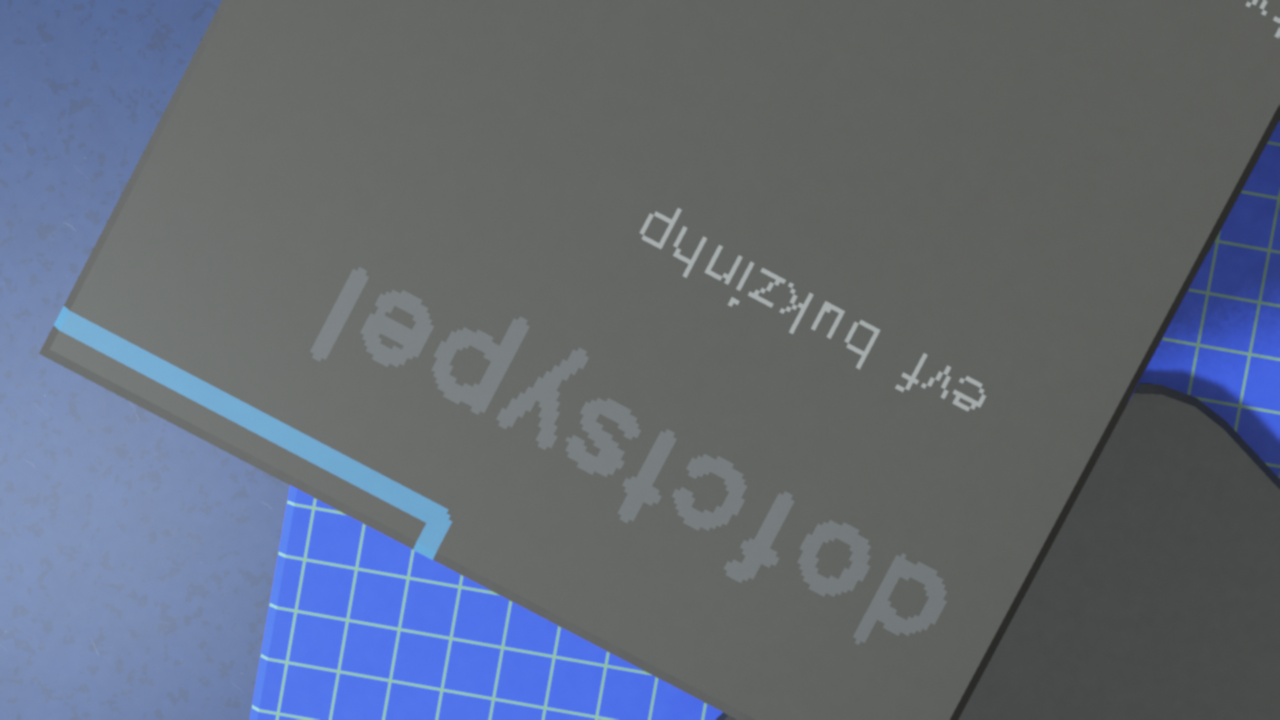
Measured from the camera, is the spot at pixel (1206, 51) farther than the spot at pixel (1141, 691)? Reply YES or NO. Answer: NO
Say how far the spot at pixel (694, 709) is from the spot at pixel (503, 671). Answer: 41 mm
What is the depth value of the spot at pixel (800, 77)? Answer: 112 mm
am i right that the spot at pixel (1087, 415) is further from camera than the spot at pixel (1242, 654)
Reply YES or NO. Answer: NO
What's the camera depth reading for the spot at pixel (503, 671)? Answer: 335 mm
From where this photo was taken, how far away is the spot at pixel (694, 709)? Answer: 336 mm
